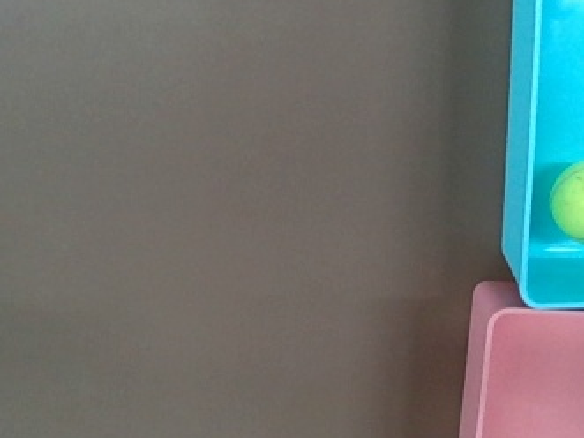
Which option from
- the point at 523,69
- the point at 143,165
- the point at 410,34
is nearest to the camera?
the point at 523,69

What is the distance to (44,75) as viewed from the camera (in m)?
0.555

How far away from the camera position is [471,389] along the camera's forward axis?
0.531 m

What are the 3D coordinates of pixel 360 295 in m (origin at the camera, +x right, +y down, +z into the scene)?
(0.059, 0.065, 0.573)

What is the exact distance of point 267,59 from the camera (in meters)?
0.540

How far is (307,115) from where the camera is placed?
0.546 m

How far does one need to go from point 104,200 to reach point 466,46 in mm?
315

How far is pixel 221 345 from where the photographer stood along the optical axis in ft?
1.935

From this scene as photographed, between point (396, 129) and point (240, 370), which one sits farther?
point (240, 370)

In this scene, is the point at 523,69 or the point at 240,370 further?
the point at 240,370

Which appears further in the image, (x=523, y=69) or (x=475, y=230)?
(x=475, y=230)

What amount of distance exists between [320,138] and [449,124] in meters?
0.104

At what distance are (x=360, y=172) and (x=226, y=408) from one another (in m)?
0.237

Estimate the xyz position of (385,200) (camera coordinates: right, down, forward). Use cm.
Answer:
(7.7, -1.5, 55.6)

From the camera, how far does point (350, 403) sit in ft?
1.945

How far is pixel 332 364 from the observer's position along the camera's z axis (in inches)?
23.10

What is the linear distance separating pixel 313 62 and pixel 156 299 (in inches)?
9.25

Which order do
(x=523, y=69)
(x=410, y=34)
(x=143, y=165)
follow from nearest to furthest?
(x=523, y=69), (x=410, y=34), (x=143, y=165)

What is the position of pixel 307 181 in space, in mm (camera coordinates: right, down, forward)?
(14, -31, 557)

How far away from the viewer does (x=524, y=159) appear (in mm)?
464

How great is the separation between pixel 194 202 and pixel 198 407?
0.593 ft

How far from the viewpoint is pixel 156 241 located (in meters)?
0.575

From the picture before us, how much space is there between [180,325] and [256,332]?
6.4cm
